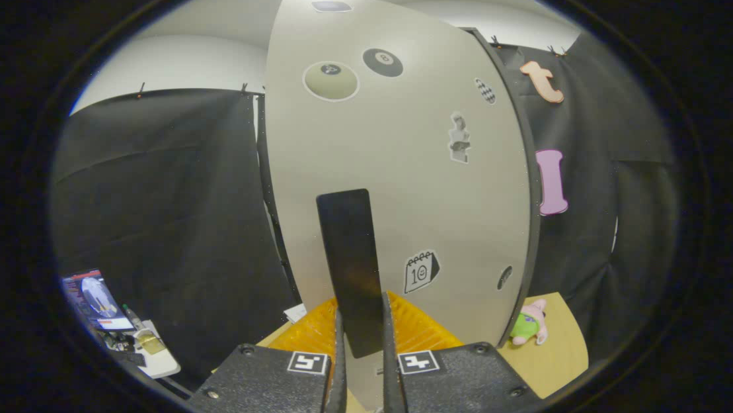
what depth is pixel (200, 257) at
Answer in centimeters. 77.8
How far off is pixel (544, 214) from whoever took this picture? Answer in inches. 26.0
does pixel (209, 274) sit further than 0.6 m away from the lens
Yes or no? Yes
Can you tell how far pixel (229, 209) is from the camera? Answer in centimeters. 91.1
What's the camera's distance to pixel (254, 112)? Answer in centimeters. 106.5
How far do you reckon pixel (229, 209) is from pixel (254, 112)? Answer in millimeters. 689
